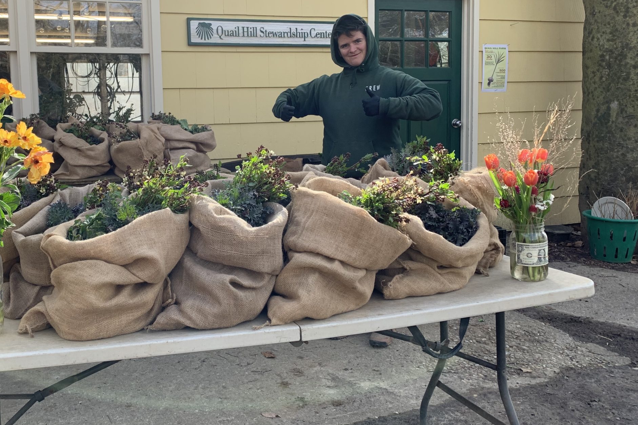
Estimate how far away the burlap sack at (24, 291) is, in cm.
194.4
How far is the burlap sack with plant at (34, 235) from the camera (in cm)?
189.1
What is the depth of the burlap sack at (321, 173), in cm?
270.2
